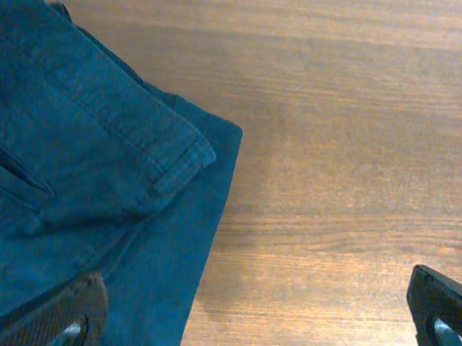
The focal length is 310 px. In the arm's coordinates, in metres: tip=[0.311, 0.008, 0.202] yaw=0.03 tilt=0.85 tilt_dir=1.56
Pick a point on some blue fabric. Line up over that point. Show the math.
Blue fabric: pixel (92, 161)
Spot straight below the gripper: (246, 295)
Offset right in the picture ≈ -0.105 m
Offset up in the picture ≈ 0.079 m
Picture right, in the arm's axes = (cos(yaw), sin(yaw)) = (cos(0.03), sin(0.03)) = (1.000, 0.030)
Picture up, in the arm's axes = (-sin(yaw), cos(yaw)) = (-0.030, 1.000)
Move = offset right × picture right + offset up × picture up = -0.105 × (1.000, 0.030) + 0.079 × (-0.030, 1.000) = (-0.107, 0.076) m
Target = tip + move = (0.311, 0.008) + (-0.107, 0.076) = (0.204, 0.084) m
Length of the move = √((-0.107)² + 0.076²) = 0.131 m
Lined up to begin with (within 0.02 m)? 0.131 ≥ 0.02, so no
